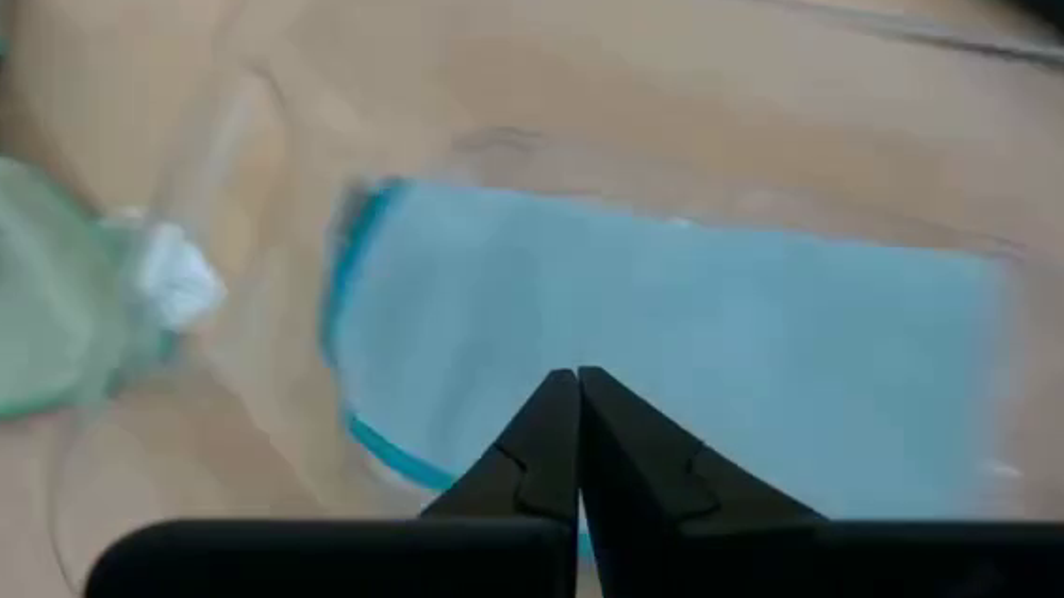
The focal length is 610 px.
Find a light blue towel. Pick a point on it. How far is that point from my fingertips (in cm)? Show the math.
Where the fingertips would meet: at (571, 392), depth ≈ 10.9 cm
Light blue towel: at (806, 342), depth ≈ 18.6 cm
Forward = object depth - fingertip depth = 18.6 - 10.9 = 7.7 cm
Right of the fingertips ≈ 7.9 cm
Down from the fingertips ≈ -0.2 cm
Total distance = sqrt(forward^2 + right^2 + down^2) = sqrt(7.7^2 + 7.9^2 + (-0.2)^2) = 11.0 cm
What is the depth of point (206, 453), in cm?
23.6
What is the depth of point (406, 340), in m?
0.217
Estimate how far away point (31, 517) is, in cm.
24.3
